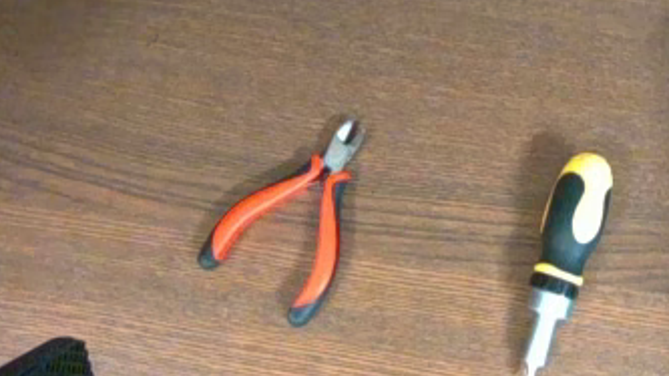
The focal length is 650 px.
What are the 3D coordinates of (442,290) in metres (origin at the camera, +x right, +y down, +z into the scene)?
(0.057, 0.053, 0.341)

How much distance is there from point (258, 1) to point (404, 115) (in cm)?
11.3

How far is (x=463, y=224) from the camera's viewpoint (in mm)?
348

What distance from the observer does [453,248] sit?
1.133 ft

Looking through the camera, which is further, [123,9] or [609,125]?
[123,9]

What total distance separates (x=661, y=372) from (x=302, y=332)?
0.18m

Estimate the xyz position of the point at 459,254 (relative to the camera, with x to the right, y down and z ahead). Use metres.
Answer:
(0.066, 0.035, 0.344)

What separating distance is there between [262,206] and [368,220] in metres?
0.06

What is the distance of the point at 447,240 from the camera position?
1.137ft

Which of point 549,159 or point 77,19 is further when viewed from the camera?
point 77,19

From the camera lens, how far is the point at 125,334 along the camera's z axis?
0.35 metres

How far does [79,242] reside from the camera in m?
0.36

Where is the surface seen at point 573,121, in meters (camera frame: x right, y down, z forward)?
(0.135, -0.037, 0.354)

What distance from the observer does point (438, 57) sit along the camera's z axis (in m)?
0.37

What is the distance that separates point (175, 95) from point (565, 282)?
235mm

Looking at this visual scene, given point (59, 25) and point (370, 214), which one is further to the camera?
point (59, 25)

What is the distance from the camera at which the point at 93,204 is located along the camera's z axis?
36.9 centimetres

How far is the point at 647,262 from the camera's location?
334 millimetres

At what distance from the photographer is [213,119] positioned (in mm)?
373

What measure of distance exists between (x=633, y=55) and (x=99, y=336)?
330mm

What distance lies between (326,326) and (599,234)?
0.15 meters
